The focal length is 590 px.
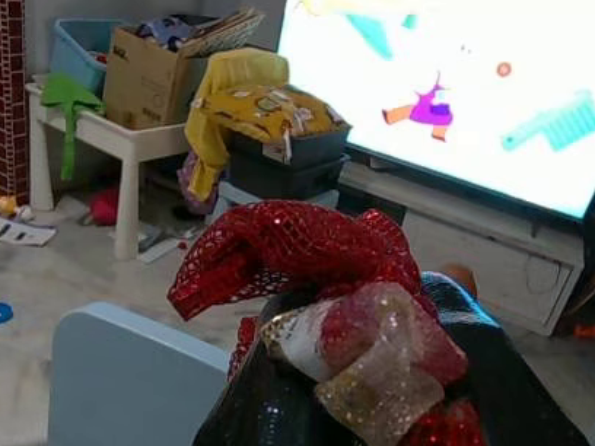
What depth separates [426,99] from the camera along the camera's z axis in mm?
1944

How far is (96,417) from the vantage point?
499 millimetres

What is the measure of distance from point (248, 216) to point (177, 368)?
0.410 m

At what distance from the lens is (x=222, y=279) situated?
7.6 cm

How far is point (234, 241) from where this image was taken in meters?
0.075

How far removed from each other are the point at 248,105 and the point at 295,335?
151.3cm

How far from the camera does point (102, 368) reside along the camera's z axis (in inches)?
19.18

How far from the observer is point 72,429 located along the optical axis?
0.513 metres

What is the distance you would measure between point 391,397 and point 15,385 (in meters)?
1.365

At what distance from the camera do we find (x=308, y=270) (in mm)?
70

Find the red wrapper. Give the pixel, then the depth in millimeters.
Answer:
(331, 286), 71 millimeters

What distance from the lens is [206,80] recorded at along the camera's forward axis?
1.611m

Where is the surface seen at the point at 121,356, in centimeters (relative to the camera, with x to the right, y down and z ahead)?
(-14.3, 10.9, 47.8)

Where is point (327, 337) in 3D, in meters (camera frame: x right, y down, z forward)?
(0.003, 0.012, 0.060)
